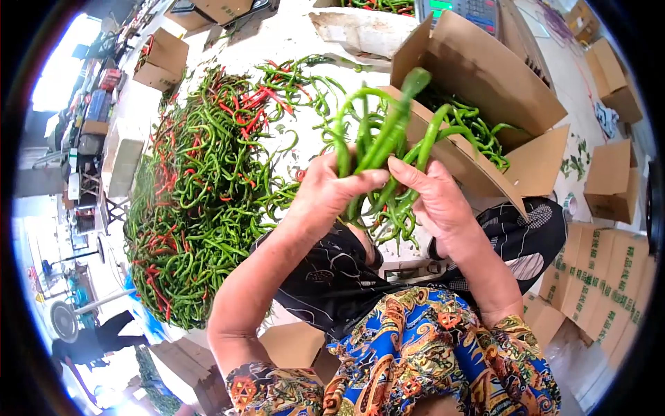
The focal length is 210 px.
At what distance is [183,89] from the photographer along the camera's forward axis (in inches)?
32.58

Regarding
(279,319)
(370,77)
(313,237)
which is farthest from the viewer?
(279,319)

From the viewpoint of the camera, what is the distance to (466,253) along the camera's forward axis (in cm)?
23.5

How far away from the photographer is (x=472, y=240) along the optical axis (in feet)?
0.725

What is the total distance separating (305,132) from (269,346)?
768 millimetres

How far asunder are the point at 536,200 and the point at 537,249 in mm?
108

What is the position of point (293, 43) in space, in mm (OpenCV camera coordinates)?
(-193, -713, 686)

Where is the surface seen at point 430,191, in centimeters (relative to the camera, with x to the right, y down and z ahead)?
(9.8, -2.0, 21.2)

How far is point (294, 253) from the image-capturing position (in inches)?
9.63

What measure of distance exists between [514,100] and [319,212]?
0.493 m

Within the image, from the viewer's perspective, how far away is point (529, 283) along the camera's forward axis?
274 mm

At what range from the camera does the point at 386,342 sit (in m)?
0.246

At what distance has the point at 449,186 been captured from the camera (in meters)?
0.209

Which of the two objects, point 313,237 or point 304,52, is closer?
point 313,237

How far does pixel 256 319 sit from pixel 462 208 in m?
0.296

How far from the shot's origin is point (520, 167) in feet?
1.197

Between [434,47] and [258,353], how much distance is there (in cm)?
67.5

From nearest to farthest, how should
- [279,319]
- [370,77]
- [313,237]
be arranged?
[313,237], [370,77], [279,319]

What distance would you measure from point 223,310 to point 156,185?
2.606 ft

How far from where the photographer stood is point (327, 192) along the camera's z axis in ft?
0.739

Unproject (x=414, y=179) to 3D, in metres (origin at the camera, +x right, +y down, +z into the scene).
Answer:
(0.082, -0.034, 0.219)
